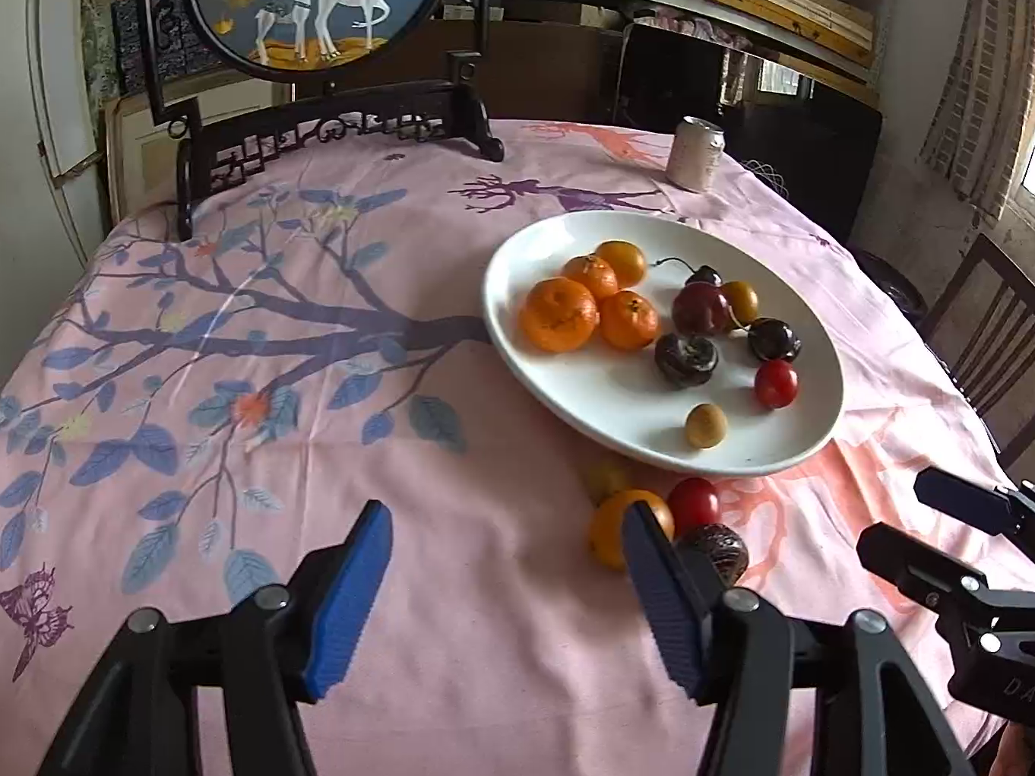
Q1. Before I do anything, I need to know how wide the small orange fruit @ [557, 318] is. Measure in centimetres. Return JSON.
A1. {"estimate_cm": 4.2}

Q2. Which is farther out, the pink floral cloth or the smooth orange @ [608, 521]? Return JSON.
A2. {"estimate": "pink floral cloth"}

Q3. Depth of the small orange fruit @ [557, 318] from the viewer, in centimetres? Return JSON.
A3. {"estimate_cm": 25.9}

